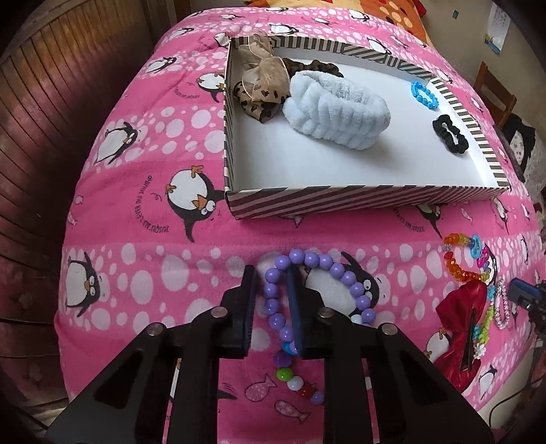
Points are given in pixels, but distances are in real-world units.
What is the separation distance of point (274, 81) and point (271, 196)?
0.10 m

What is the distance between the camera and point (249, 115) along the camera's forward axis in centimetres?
16.6

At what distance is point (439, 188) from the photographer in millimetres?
111

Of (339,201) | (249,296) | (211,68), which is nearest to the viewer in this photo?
(249,296)

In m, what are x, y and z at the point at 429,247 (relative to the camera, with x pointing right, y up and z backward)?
(0.130, -0.019, -0.134)

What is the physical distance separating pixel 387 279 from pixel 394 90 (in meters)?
0.26

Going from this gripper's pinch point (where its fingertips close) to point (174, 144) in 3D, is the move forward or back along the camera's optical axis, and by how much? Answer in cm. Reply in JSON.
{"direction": "forward", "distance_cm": 2.4}

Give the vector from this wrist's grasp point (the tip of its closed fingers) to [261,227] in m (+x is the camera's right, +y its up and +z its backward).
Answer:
(-0.005, 0.033, -0.003)

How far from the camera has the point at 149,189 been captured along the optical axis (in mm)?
139

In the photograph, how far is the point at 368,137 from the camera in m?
0.14

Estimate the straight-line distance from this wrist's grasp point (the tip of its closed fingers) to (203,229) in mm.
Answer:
53

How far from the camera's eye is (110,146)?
151mm

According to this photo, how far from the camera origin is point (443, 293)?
122 millimetres

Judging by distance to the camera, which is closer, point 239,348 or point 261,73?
point 239,348

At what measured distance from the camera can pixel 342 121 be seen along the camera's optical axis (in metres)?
0.12

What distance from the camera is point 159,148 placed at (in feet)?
0.50

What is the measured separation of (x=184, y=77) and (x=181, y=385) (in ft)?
0.90

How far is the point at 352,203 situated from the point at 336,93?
9.0 centimetres

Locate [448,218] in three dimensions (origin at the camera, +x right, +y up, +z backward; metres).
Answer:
(0.169, 0.005, -0.147)

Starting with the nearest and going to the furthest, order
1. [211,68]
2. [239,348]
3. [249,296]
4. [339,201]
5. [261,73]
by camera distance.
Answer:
1. [239,348]
2. [249,296]
3. [339,201]
4. [261,73]
5. [211,68]

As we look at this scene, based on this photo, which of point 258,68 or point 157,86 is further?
point 157,86

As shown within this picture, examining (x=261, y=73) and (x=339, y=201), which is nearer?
(x=339, y=201)

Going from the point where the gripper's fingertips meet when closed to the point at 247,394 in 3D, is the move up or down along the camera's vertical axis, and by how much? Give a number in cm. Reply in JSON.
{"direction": "down", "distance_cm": 6.9}

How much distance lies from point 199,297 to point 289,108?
0.493ft

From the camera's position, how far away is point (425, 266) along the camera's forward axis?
12.9cm

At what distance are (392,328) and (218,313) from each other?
0.230 feet

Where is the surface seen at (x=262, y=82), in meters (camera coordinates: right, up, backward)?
(-0.006, 0.113, -0.141)
